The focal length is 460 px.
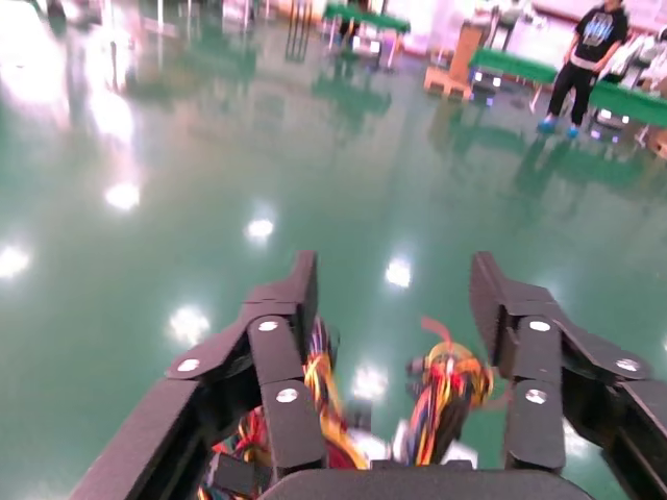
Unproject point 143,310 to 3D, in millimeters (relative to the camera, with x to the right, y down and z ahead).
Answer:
(-686, 222, 1695)

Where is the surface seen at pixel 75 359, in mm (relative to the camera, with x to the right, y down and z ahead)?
(-807, 346, 1477)

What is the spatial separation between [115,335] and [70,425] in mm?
345

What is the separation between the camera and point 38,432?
4.170 feet

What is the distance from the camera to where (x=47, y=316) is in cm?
160.4

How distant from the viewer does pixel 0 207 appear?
204.1 cm

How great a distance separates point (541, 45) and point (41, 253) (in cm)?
599.4

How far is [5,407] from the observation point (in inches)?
51.84

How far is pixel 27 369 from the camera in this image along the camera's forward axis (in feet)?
4.67

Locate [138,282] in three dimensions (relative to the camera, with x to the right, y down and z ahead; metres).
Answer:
(-0.752, 0.128, 1.811)

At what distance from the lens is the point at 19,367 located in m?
1.43

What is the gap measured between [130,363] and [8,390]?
0.32 meters

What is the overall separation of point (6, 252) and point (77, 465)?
101.1cm

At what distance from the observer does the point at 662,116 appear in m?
5.25

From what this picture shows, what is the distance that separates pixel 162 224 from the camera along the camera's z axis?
2146 millimetres

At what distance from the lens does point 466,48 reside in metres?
5.29
